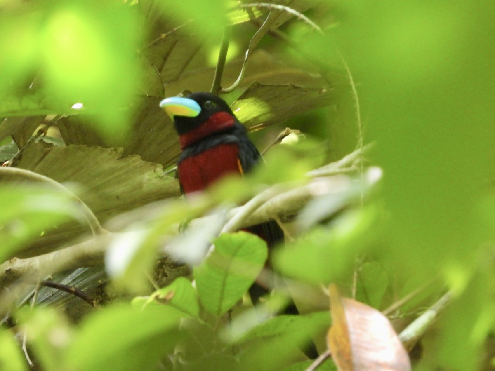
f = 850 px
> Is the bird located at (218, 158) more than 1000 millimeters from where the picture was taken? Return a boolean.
False
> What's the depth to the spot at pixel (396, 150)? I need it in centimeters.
That's 23 centimeters.
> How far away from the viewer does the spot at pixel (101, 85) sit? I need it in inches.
Looks like 11 inches.
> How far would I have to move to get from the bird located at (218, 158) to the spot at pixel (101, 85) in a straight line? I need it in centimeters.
Somewhere around 32 centimeters.
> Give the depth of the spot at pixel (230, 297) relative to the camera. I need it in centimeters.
Maybe 32 centimeters.
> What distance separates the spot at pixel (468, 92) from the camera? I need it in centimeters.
I'd say 23 centimeters.
